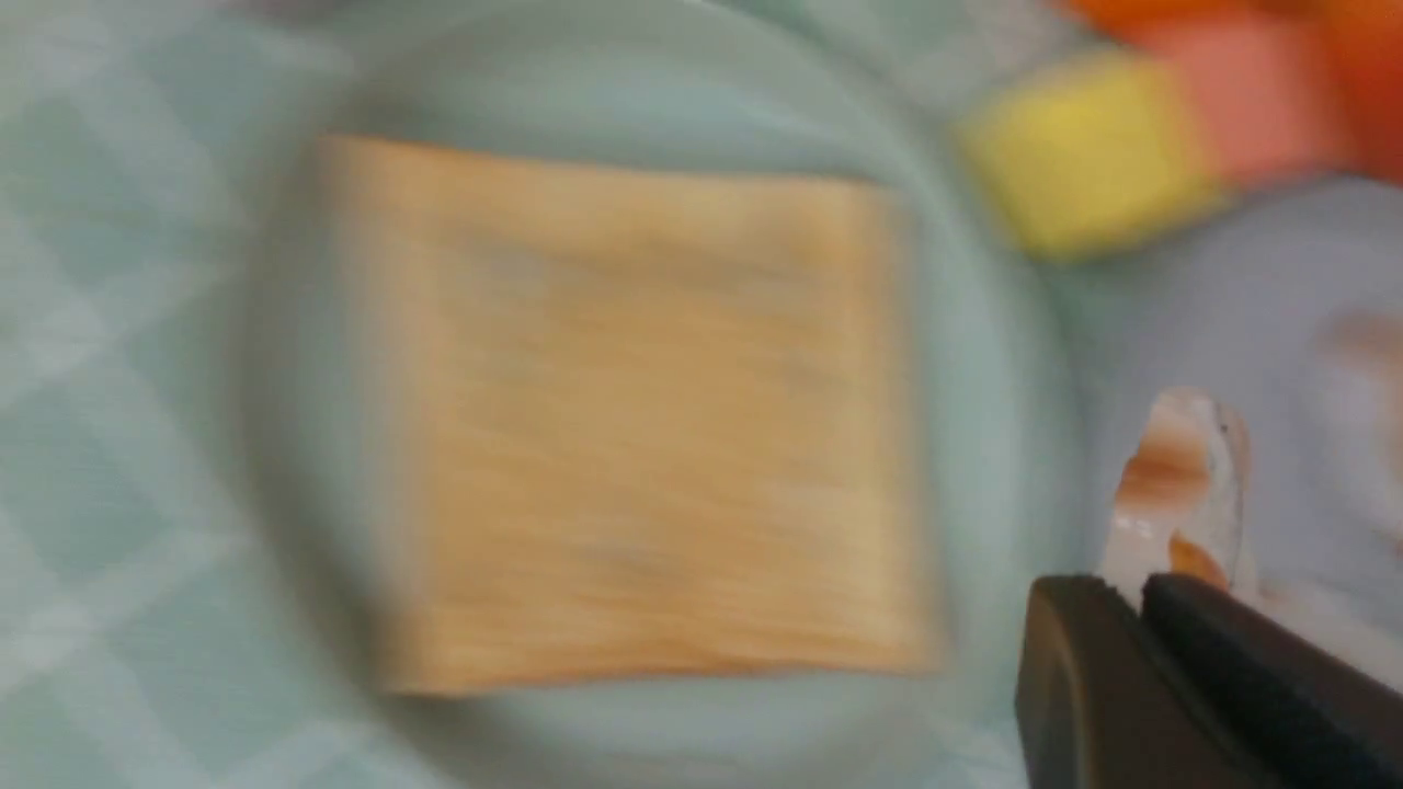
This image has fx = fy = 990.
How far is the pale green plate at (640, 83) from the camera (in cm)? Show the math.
Physical size ≈ 20.1 cm
Edge pixels: (247, 394), (1072, 394)
Size in the image = 1072 − 247 = 825 px
Distance from the camera = focal length × physical size ÷ size in the image = 990 × 20.1 ÷ 825 = 24.1 cm
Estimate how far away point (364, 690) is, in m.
0.224
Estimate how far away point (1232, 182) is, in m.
0.239
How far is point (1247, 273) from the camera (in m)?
0.276
